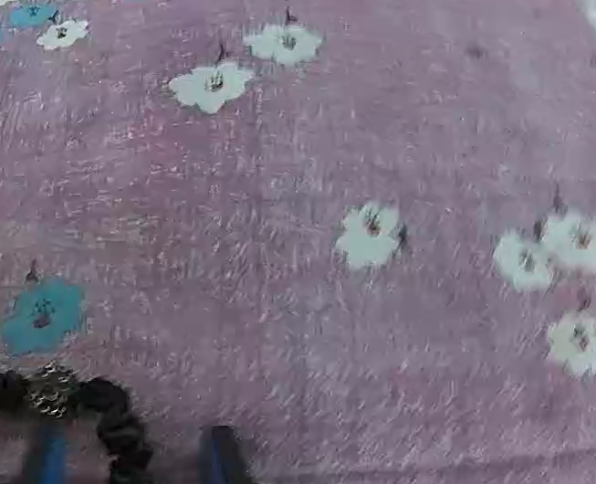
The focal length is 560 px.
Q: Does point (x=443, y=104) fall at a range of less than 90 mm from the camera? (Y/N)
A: N
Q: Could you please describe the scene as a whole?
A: A purple cloth with a scattered print of white and blue flowers fills most of the view. At the lower left, a dark, gathered band with a silvery decoration lies near two dark gripper tips with blue inner surfaces.
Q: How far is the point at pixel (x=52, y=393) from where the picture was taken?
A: 122 mm
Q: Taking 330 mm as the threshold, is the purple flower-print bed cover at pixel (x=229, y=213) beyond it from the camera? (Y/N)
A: N
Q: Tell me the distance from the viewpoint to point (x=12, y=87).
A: 181 mm
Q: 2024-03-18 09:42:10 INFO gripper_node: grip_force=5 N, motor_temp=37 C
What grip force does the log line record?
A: The log line records a grip force of 5 N.
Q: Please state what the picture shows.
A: The picture shows a purple fabric surface printed with white and blue flowers, with a dark gathered band bearing a silvery ornament and the tips of a gripper at the lower left.
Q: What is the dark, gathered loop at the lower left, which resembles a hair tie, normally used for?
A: A hair tie is normally used for holding hair together, such as in a ponytail.
